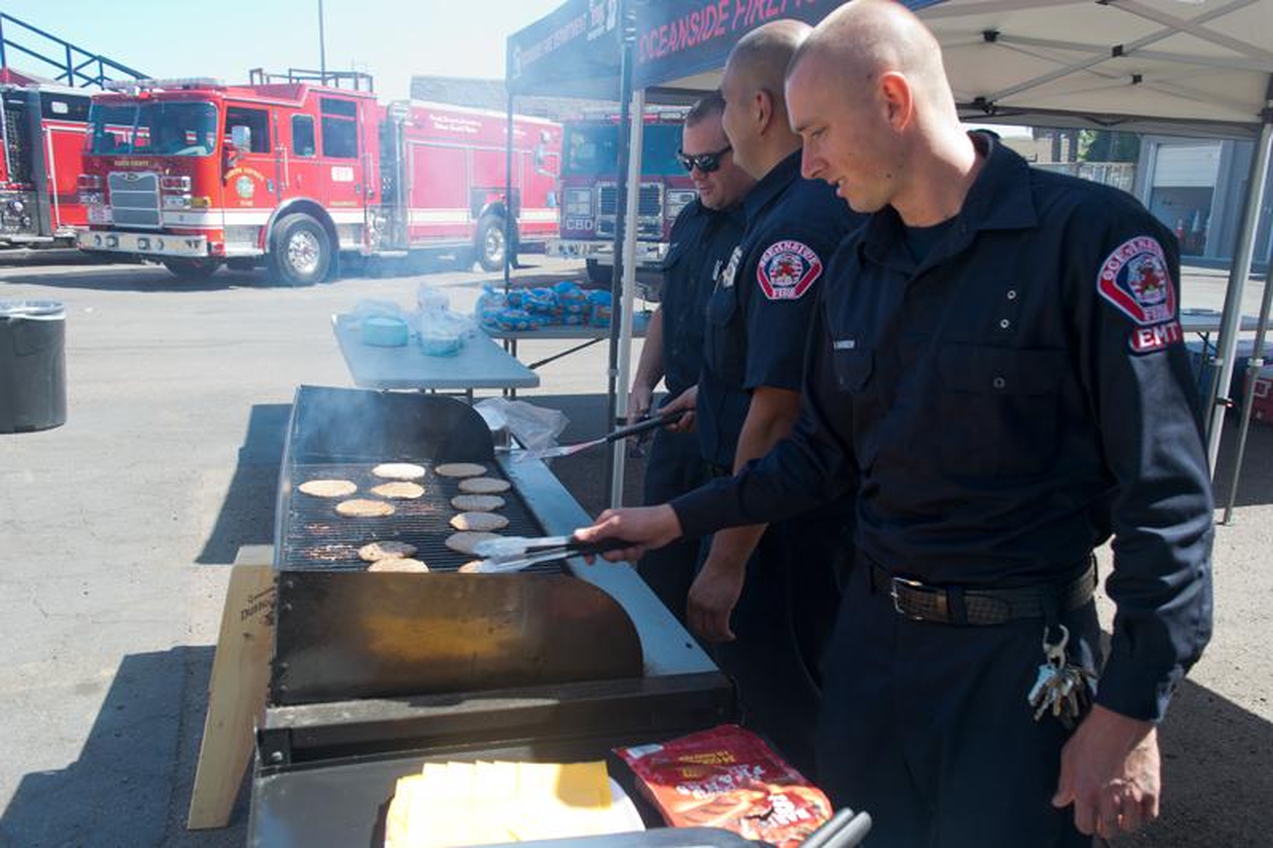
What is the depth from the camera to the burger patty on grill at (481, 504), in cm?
279.1
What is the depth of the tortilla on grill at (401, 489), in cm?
284.4
